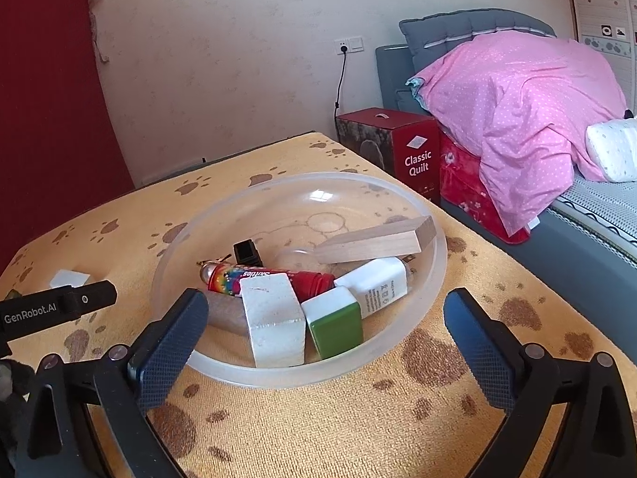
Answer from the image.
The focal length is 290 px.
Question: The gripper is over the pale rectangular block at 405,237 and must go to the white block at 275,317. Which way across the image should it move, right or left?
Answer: left

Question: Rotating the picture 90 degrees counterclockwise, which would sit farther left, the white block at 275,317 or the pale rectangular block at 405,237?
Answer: the pale rectangular block

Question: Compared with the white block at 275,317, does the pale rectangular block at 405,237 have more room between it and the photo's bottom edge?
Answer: yes

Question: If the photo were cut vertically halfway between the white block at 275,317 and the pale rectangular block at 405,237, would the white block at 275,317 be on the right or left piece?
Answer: left

